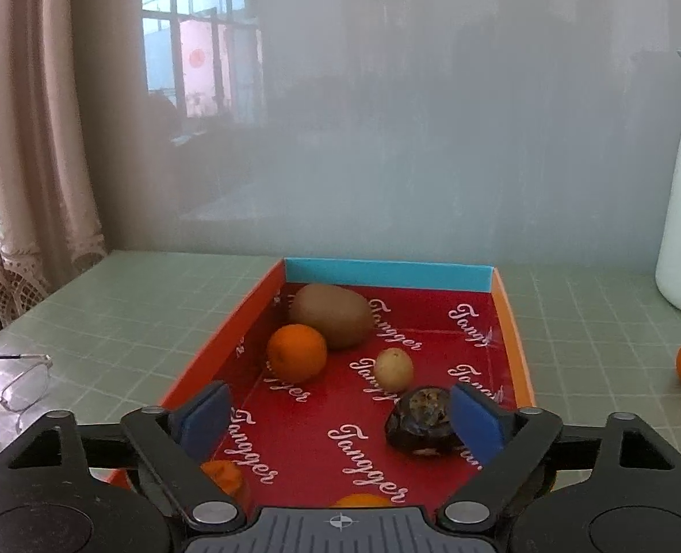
I'm wondering how far point 229,38 is from point 352,298. Answer in mm.
approximately 361 mm
So how far is point 639,156 from point 163,152 in mm?
approximately 585 mm
Of point 381,106 and point 352,298, is the latter farther from the camera?
nope
Please report the distance between the lens and point 489,491. Answer in mm.
approximately 66 mm
depth of point 639,156
Answer in mm.
approximately 374 mm
What's the spatial distance between point 489,491 and point 77,26 in mm?
approximately 730 mm
Point 229,38 vs point 163,152: is the first one farther from the camera?
nope
